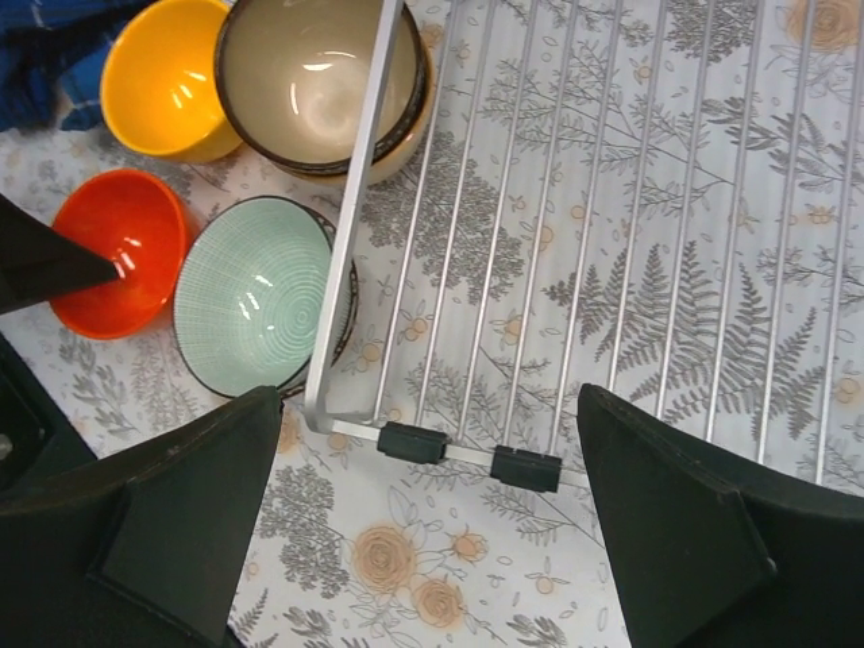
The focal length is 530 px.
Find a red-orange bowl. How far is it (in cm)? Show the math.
Position in the image: (124, 215)
Opposite edges: (85, 335), (144, 173)
Span in the image = √((144 - 85)² + (335 - 173)²) = 172 px
Actual span ≈ 10.8 cm
Distance = focal length · actual span / span in the image = 530 · 10.8 / 172 = 33.3 cm
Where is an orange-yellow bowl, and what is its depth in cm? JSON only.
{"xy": [159, 100], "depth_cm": 37.3}
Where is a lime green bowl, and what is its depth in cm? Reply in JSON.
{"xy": [253, 276], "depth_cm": 32.3}
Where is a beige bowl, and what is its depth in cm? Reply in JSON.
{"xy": [292, 57], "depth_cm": 31.3}
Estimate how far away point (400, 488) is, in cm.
32.8
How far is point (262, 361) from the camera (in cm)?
31.6
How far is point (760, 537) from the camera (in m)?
0.066
